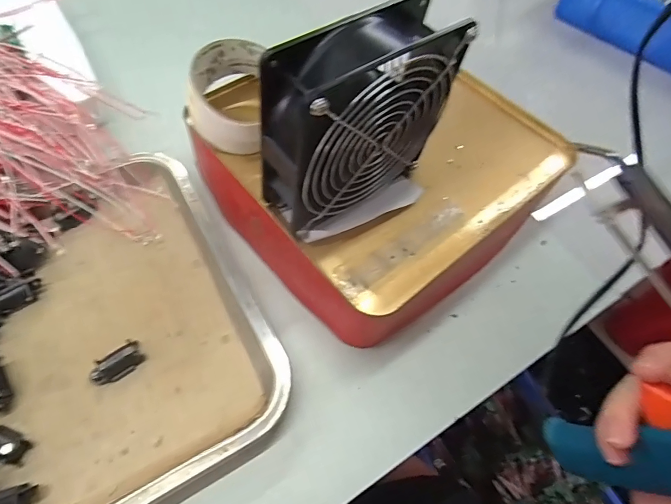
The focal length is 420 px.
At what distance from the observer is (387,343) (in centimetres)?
31.3

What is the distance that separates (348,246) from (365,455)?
0.458ft

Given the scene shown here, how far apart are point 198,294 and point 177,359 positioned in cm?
5.2

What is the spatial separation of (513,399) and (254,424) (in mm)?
629

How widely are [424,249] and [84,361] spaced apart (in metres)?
0.249

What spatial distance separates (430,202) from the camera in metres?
0.314

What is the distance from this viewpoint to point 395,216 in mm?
307

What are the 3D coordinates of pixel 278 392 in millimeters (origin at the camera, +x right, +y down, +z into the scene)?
(-38, 92, 274)

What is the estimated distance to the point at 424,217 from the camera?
30.8cm

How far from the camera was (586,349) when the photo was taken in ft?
2.497

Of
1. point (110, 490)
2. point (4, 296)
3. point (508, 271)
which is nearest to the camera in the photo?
point (110, 490)

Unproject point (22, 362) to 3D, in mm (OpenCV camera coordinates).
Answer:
(-220, 78, 277)

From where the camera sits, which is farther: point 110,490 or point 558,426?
point 558,426

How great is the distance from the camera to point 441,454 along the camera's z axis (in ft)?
2.429

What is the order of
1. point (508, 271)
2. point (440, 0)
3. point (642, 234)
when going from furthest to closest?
point (440, 0), point (508, 271), point (642, 234)

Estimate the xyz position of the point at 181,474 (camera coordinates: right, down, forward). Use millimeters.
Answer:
(-91, 131, 242)

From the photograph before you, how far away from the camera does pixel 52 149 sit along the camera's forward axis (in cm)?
31.7

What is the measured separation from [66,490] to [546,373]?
2.442ft

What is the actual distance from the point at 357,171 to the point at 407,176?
3.11 inches

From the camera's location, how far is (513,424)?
743mm

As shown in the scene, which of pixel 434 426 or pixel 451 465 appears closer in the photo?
pixel 434 426

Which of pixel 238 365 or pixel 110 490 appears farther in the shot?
pixel 238 365

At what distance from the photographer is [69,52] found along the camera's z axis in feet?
1.270
